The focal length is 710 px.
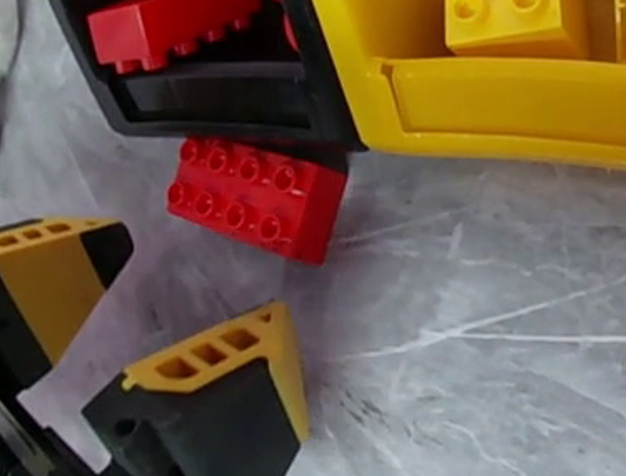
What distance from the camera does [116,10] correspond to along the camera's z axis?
22.5cm

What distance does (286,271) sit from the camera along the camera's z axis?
249 millimetres

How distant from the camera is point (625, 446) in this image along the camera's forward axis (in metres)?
0.174

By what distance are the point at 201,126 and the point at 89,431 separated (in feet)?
0.516

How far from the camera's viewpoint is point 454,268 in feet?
0.696

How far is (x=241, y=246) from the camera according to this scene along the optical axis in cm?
26.3

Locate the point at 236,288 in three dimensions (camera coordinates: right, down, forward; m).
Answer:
(-0.029, 0.019, 0.262)

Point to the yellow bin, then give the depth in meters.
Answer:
[566,122], 0.159 meters

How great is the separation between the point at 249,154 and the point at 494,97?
0.329 ft

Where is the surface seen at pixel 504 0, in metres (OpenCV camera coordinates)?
(0.048, -0.061, 0.168)

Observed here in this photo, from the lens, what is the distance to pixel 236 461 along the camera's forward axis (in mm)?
181

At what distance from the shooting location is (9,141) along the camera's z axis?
1.260 feet

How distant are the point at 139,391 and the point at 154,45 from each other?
0.115 meters

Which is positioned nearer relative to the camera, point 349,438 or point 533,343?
point 533,343

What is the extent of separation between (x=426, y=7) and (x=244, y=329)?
10.6cm

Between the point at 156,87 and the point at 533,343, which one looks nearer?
the point at 533,343

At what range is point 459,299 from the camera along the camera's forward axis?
21.0cm

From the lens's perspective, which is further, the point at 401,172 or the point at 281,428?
the point at 401,172
